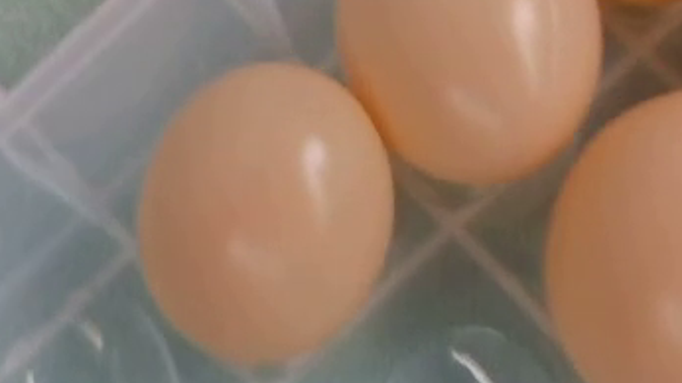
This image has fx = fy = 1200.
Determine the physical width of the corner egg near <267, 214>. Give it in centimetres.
4.1 cm.
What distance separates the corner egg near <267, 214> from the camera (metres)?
0.180 m.
